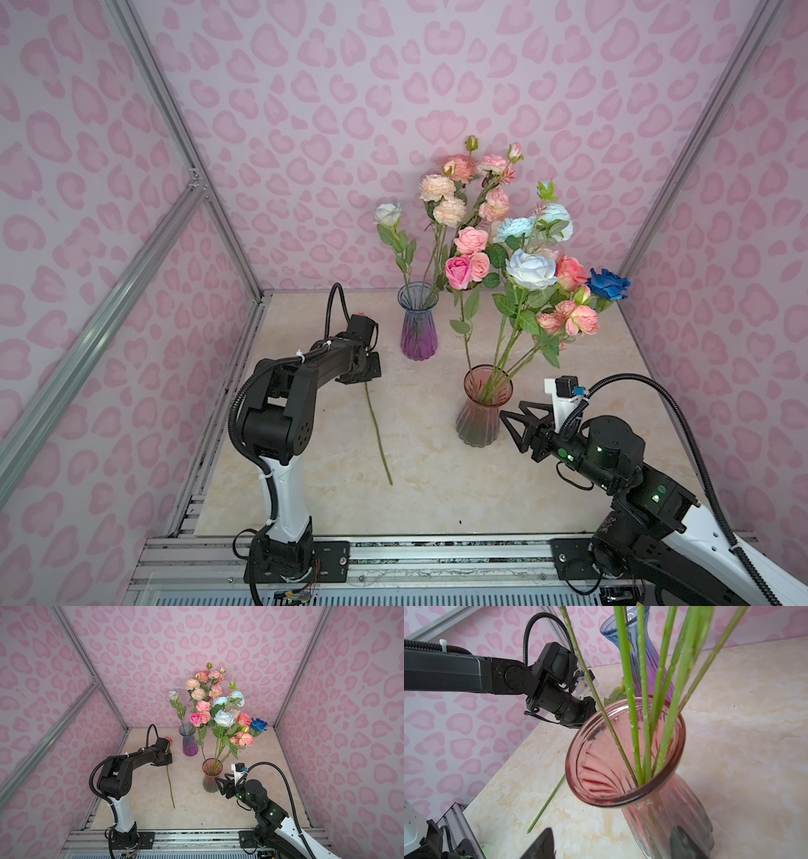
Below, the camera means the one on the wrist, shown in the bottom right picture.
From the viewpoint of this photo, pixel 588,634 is 78.2 centimetres away.
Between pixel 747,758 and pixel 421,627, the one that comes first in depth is pixel 747,758.
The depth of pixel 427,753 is 59.3 centimetres.
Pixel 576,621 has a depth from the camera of 76.5 centimetres.
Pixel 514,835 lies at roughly 42.9 centimetres from the camera.
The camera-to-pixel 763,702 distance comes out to 34.1 centimetres.
